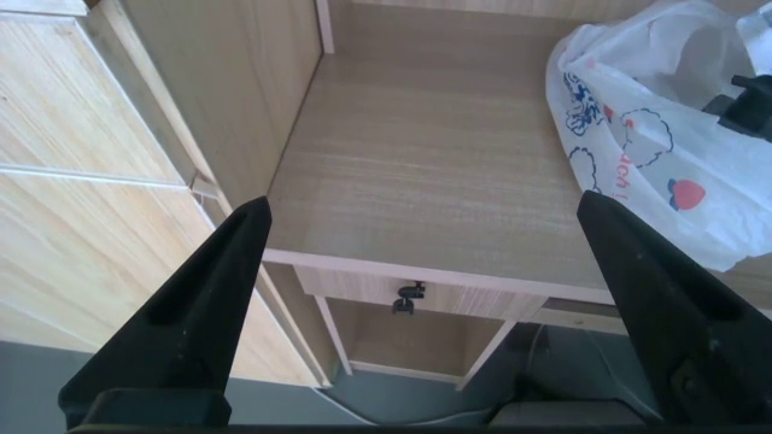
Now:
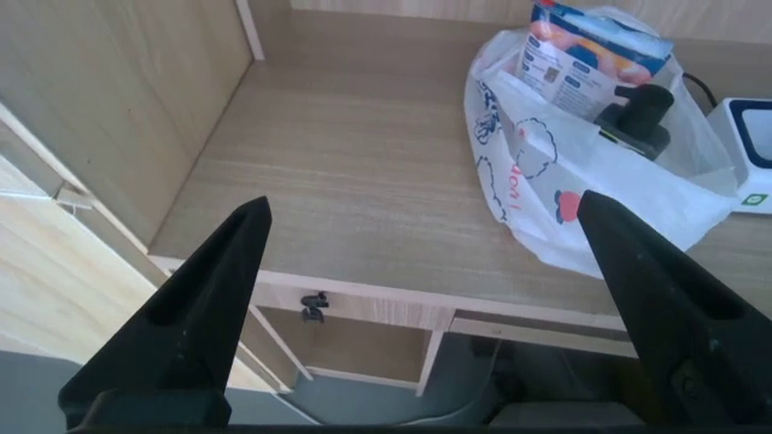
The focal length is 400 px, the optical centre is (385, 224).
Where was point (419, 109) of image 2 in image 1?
[496, 102]
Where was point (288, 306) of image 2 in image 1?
[370, 298]
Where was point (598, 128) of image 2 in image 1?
[717, 118]
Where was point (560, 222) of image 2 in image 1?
[676, 210]
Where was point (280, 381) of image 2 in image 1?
[324, 376]
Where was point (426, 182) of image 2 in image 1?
[516, 174]
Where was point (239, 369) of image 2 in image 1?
[293, 363]
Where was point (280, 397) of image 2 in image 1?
[321, 392]
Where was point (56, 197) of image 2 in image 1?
[191, 186]
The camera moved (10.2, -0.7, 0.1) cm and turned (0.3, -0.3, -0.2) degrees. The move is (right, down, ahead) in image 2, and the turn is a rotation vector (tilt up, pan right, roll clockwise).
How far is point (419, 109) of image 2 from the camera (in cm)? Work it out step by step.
In image 1: (496, 102)
Lens distortion: small
Without the rotation = (496, 102) rotated by (-0.3, 0.3, 0.2) degrees = (499, 104)
Parallax in x = 499 - 419 = 80 px
Pixels from centre = 499 - 385 = 114 px
Depth = (focal length * move right - pixels from centre * move ahead) / parallax = (400 * 10.2 - 114 * 0.1) / 80 = (4080 - 11.4) / 80 = 4068.6 / 80 = 50.9 cm
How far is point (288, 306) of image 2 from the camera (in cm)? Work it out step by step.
In image 1: (370, 298)
Lens distortion: small
Without the rotation = (370, 298) rotated by (-0.3, 0.3, 0.2) degrees = (372, 300)
Parallax in x = 372 - 288 = 84 px
Pixels from centre = 372 - 385 = -13 px
Depth = (focal length * move right - pixels from centre * move ahead) / parallax = (400 * 10.2 - (-13) * 0.1) / 84 = (4080 - (-1.3)) / 84 = 4081.3 / 84 = 48.6 cm
